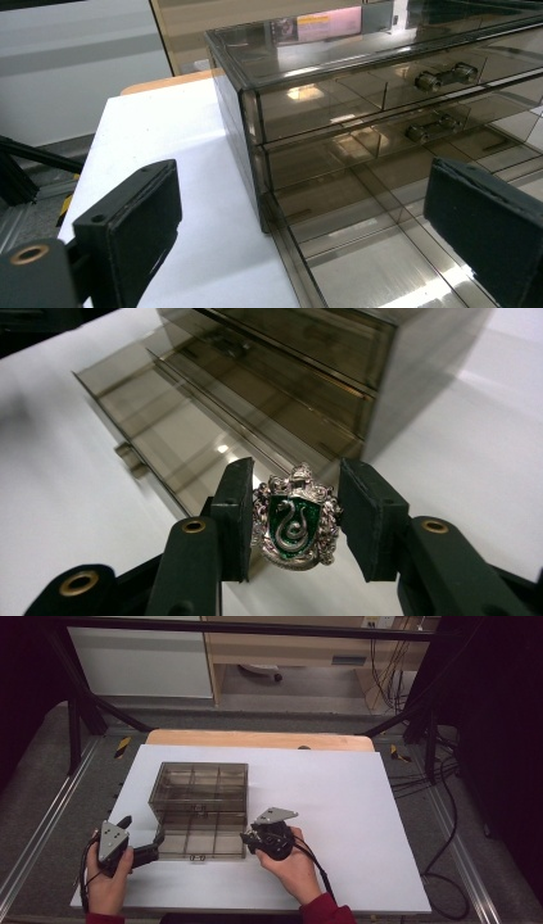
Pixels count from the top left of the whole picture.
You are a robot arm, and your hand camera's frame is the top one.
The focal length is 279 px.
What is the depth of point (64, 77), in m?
1.170
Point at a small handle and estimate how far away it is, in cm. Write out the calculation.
Pixel: (444, 76)
Edge pixels: (414, 82), (476, 71)
Apparent size = √((476 − 414)² + (82 − 71)²) = 63 px
Real size ≈ 3.5 cm
Depth = focal length × real size / apparent size = 279 × 3.5 / 63 = 15.5 cm
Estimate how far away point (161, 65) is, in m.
1.272
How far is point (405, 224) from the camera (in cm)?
18.2
